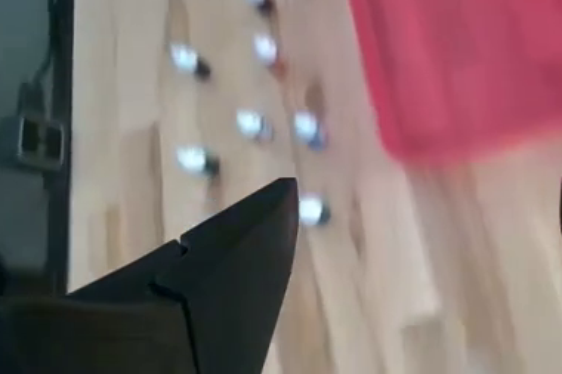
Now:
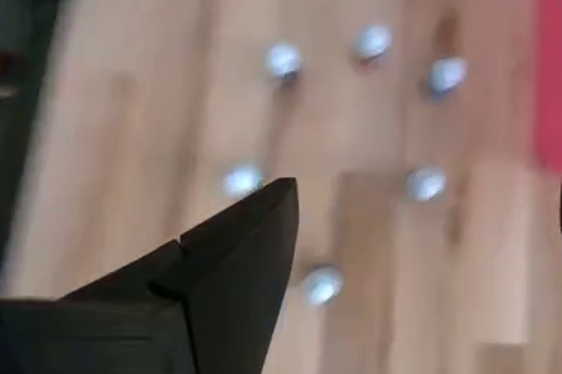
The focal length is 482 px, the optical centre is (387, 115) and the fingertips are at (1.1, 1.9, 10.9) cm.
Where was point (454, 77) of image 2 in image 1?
[328, 126]
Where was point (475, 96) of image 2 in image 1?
[346, 134]
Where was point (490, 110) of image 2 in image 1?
[361, 139]
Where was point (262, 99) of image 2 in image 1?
[200, 192]
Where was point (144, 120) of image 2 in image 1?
[128, 234]
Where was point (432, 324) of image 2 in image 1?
[360, 321]
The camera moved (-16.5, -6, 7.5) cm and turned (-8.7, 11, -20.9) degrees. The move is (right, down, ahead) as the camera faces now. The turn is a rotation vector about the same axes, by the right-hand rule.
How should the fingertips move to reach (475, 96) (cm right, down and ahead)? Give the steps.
Same point in image 1: (346, 134)
Lens distortion: small
Without the rotation = (346, 134) rotated by (8.7, -11, 20.9) degrees = (261, 27)
Parallax in x = 261 − 475 = -214 px
Pixels from centre = 261 − 387 = -126 px
Depth = (focal length × move right − pixels from centre × move ahead) / parallax = (482 × (-16.5) − (-126) × 7.5) / (-214) = (-7953 − (-945)) / (-214) = -7008 / (-214) = 32.7 cm
Right of the camera = (x − centre x) × depth / focal length = (475 − 387) × 32.7 / 482 = 6.0 cm
Down from the camera = (y − centre y) × depth / focal length = (96 − 115) × 32.7 / 482 = -1.3 cm
From the fingertips = (right, down, depth) − fingertips = (6.0, -1.3, 32.7) − (1.1, 1.9, 10.9) = (4.9, -3.2, 21.8) cm
Is that point where the fingertips would close? no
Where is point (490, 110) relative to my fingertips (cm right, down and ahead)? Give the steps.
Same point in image 1: (361, 139)
Lens distortion: small
Without the rotation = (361, 139) rotated by (8.7, -11, 20.9) degrees = (274, 38)
Parallax in x = 274 − 490 = -216 px
Pixels from centre = 274 − 387 = -113 px
Depth = (focal length × move right − pixels from centre × move ahead) / parallax = (482 × (-16.5) − (-113) × 7.5) / (-216) = (-7953 − (-847.5)) / (-216) = -7105.5 / (-216) = 32.9 cm
Right of the camera = (x − centre x) × depth / focal length = (490 − 387) × 32.9 / 482 = 7.0 cm
Down from the camera = (y − centre y) × depth / focal length = (110 − 115) × 32.9 / 482 = -0.3 cm
From the fingertips = (right, down, depth) − fingertips = (7.0, -0.3, 32.9) − (1.1, 1.9, 10.9) = (5.9, -2.2, 22.0) cm
Is that point where the fingertips would close? no
